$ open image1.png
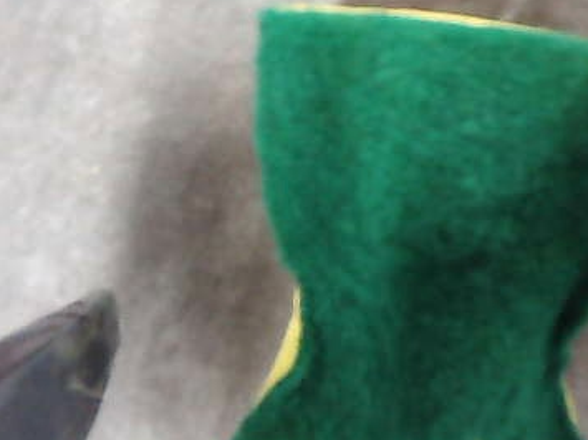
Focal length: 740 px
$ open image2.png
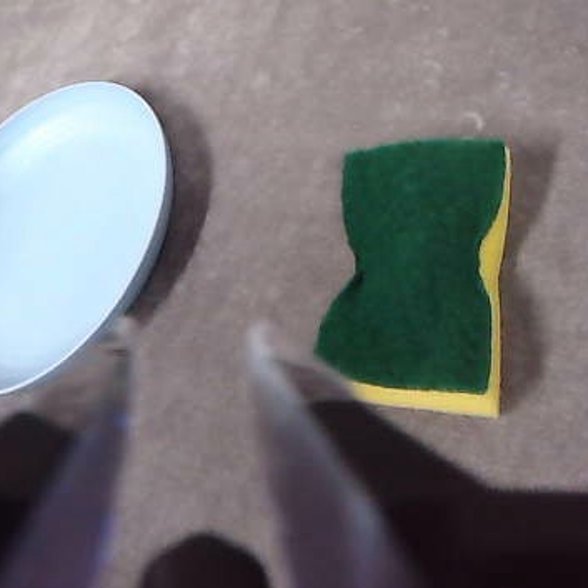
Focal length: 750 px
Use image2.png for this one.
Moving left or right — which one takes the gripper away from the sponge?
Left.
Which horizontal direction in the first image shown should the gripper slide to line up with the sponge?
Right.
